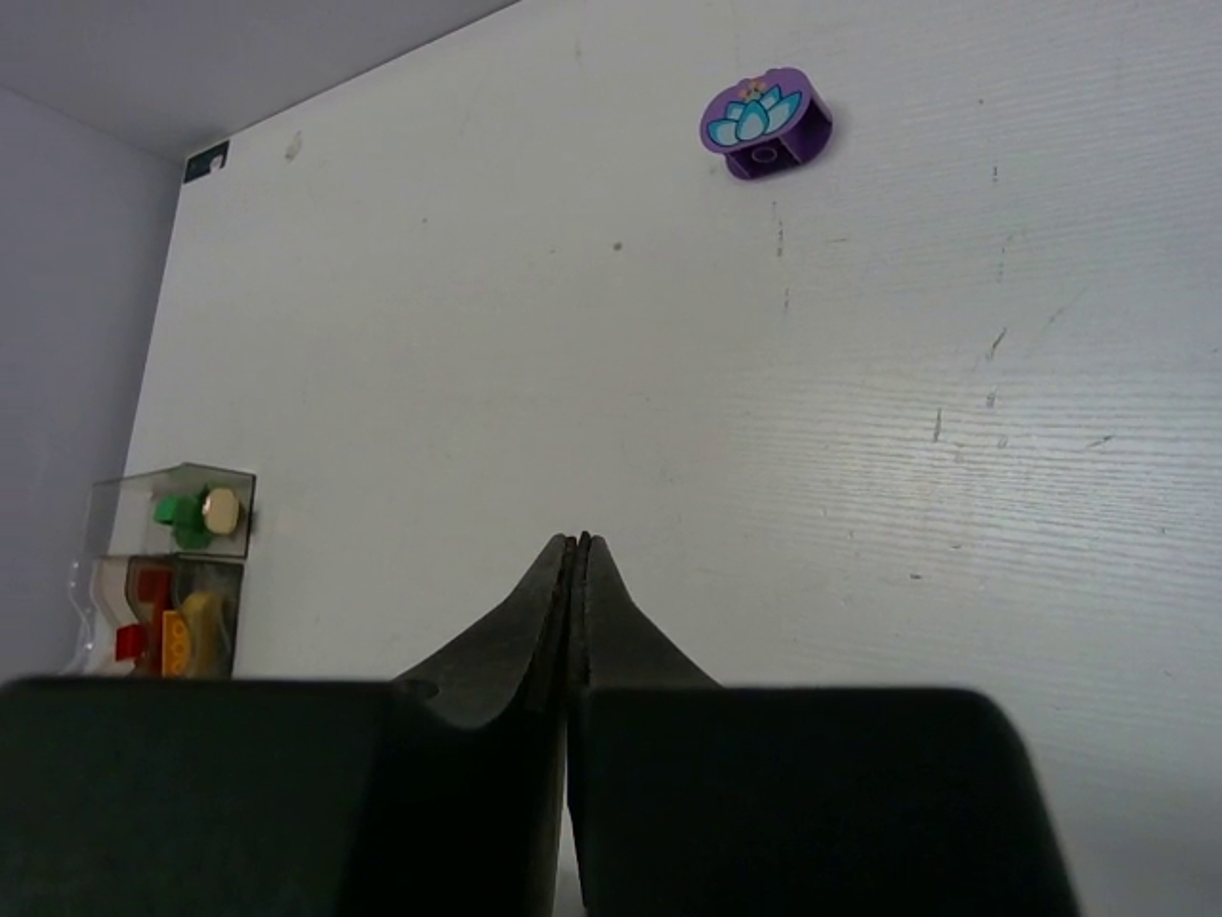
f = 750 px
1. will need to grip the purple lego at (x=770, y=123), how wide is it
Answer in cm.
Approximately 5.8 cm.
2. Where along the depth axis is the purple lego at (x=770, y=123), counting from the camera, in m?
It's about 0.381 m away.
